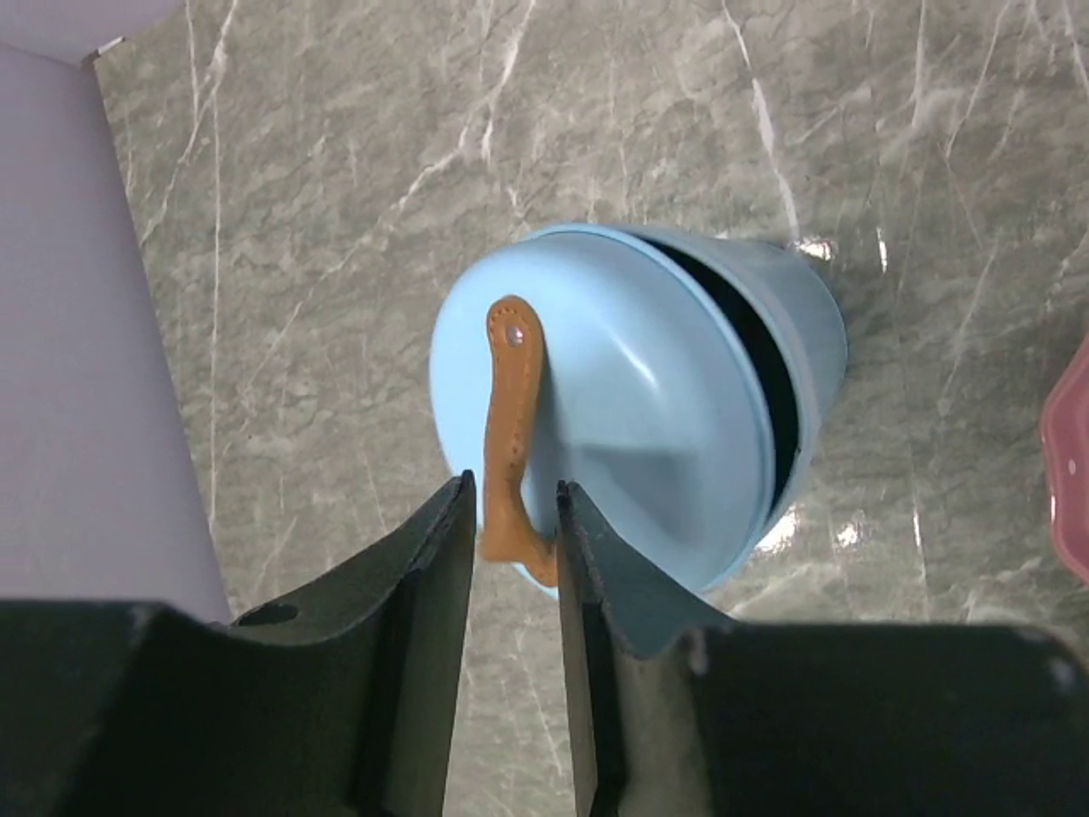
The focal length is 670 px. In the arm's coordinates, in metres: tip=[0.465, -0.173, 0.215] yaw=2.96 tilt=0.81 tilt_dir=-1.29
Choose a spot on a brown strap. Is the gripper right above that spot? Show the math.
Brown strap: at (516, 336)
Going straight down, the gripper lands at: (529, 484)
Offset right in the picture ~ -0.006 m
Offset up in the picture ~ 0.033 m
Picture right, in the arm's axes = (cos(yaw), sin(yaw)) = (cos(2.96), sin(2.96)) = (-0.984, 0.181)
Picture up, in the arm's axes = (-sin(yaw), cos(yaw)) = (-0.181, -0.984)
Move = offset right * picture right + offset up * picture up = -0.006 * (-0.984, 0.181) + 0.033 * (-0.181, -0.984) = (0.000, -0.034) m
Target = tip + move = (0.465, -0.173) + (0.000, -0.034) = (0.465, -0.207) m
Length of the move = sqrt(0.000**2 + (-0.034)**2) = 0.034 m
Lined up (within 0.02 m)? 0.034 >= 0.02, so no
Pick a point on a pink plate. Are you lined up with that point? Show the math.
Pink plate: at (1064, 424)
Going straight down, the gripper lands at: (529, 484)
Offset right in the picture ~ 0.139 m
Offset up in the picture ~ -0.002 m
Picture right, in the arm's axes = (cos(yaw), sin(yaw)) = (cos(2.96), sin(2.96)) = (-0.984, 0.181)
Picture up, in the arm's axes = (-sin(yaw), cos(yaw)) = (-0.181, -0.984)
Move = offset right * picture right + offset up * picture up = 0.139 * (-0.984, 0.181) + (-0.002) * (-0.181, -0.984) = (-0.136, 0.027) m
Target = tip + move = (0.465, -0.173) + (-0.136, 0.027) = (0.329, -0.146) m
Length of the move = sqrt((-0.136)**2 + 0.027**2) = 0.139 m
Lined up (within 0.02 m)? 0.139 >= 0.02, so no
